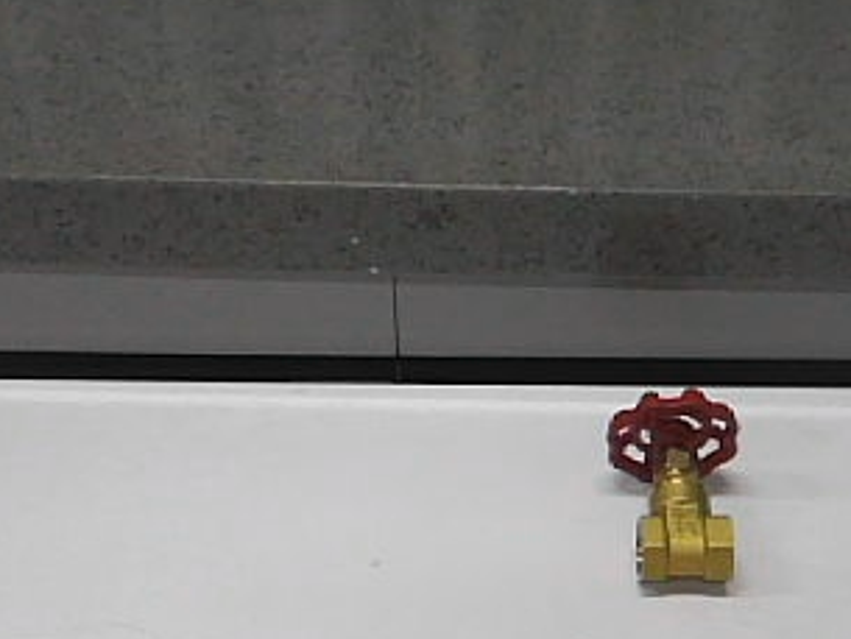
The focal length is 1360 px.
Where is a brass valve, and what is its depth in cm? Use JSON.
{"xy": [668, 442], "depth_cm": 52.8}
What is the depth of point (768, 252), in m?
0.56
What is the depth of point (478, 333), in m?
0.59
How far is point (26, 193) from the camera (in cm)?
54.1
